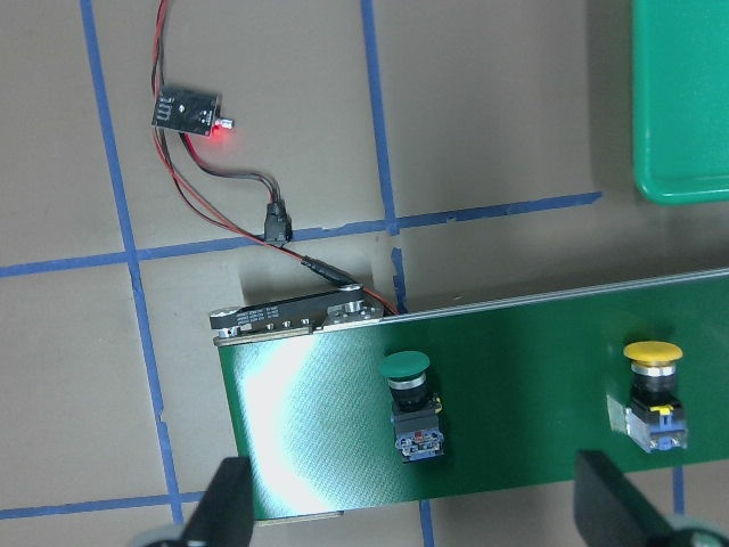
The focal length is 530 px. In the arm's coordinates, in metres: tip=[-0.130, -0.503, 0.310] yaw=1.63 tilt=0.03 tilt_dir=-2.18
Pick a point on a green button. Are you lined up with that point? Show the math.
Green button: at (406, 364)
Spot straight below the gripper: (393, 318)
Error right in the image ≈ 0.009 m
Error up in the image ≈ -0.033 m
Image right, in the arm's axes = (cos(yaw), sin(yaw)) = (cos(1.63), sin(1.63)) = (-0.059, 0.998)
Image up, in the arm's axes = (-sin(yaw), cos(yaw)) = (-0.998, -0.059)
Move = error right × image right + error up × image up = 0.009 × (-0.059, 0.998) + (-0.033) × (-0.998, -0.059) = (0.032, 0.011) m
Goal = tip + move = (-0.130, -0.503) + (0.032, 0.011) = (-0.098, -0.492) m
Length of the move = √(0.032² + 0.011²) = 0.034 m
Lined up (within 0.02 m)? 0.034 ≥ 0.02, so no
